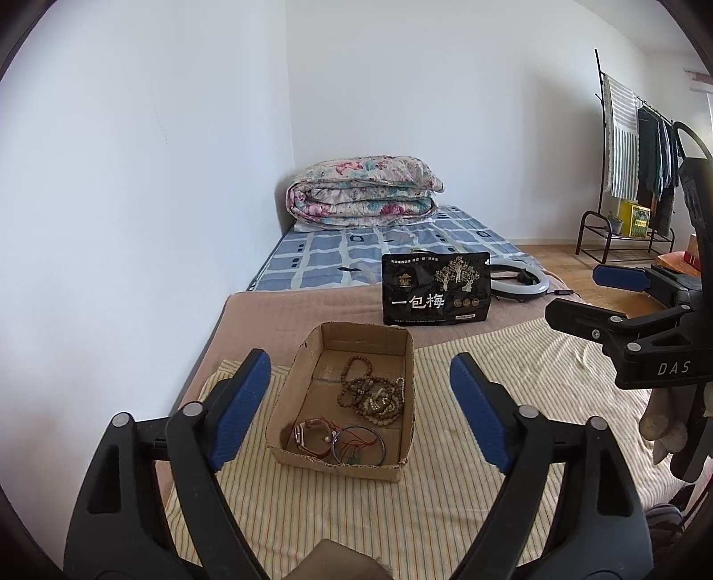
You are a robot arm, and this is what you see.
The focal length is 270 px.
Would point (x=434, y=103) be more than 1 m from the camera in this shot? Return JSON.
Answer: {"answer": true}
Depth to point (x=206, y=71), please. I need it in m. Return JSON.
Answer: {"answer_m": 0.45}
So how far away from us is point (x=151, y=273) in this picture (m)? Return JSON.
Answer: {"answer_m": 0.37}
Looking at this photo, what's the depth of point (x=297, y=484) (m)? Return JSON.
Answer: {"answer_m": 0.27}
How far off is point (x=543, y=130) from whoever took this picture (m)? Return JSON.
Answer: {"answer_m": 1.46}
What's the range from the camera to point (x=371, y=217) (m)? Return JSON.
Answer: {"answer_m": 1.28}
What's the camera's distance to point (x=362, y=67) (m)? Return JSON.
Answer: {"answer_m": 1.31}
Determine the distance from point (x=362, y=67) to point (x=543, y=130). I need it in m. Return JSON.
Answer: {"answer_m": 1.37}
